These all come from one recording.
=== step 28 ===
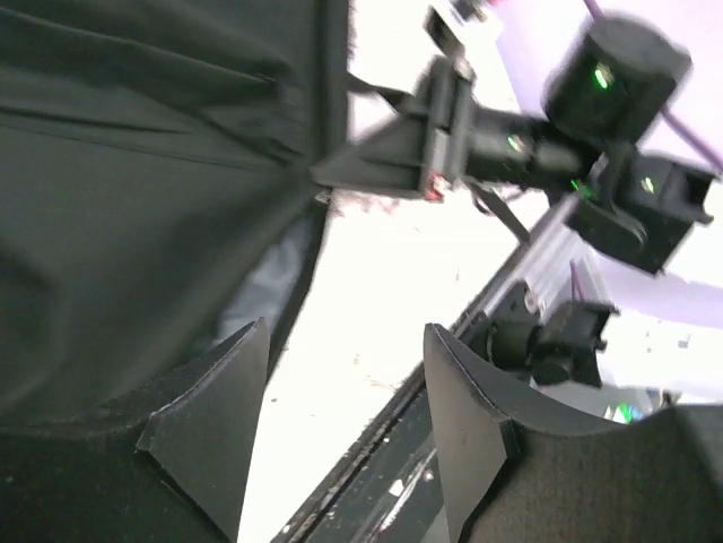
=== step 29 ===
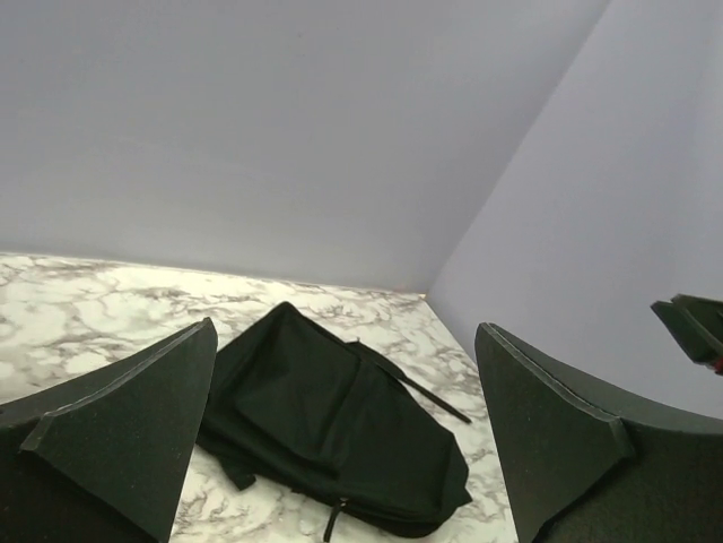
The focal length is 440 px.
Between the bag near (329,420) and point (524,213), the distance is 725 mm.
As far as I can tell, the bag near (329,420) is 640 mm from the camera.
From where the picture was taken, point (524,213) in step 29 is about 1084 mm away.
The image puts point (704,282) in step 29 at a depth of 781 mm.
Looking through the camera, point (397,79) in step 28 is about 484 mm away.
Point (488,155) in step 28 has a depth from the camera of 319 mm.
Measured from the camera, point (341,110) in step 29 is 843 mm away.
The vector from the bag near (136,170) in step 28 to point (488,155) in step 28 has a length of 241 mm.
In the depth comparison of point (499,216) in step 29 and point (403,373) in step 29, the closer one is point (403,373) in step 29.
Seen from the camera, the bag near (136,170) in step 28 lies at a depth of 286 mm.
